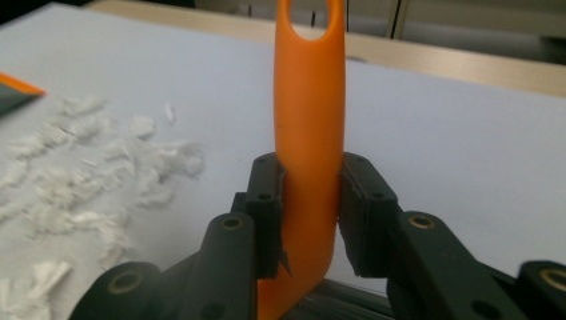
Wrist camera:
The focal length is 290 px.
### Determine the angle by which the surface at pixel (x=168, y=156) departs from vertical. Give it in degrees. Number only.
89

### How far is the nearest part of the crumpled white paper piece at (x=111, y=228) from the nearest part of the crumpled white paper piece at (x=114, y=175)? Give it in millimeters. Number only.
24

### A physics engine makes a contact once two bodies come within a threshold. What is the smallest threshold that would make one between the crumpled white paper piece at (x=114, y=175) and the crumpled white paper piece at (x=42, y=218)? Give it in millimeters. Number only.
28

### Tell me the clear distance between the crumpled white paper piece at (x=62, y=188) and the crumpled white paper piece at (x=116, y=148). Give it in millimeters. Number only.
21

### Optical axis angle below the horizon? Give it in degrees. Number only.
48

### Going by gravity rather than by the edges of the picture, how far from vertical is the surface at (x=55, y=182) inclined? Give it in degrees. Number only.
80

